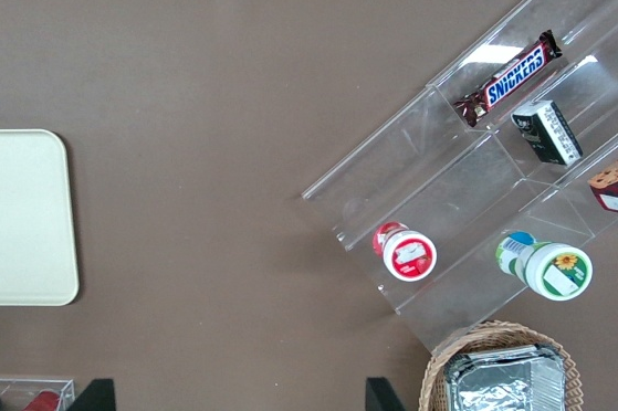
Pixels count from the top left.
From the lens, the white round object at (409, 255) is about forty-two centimetres away.
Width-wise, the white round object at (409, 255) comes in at five centimetres.
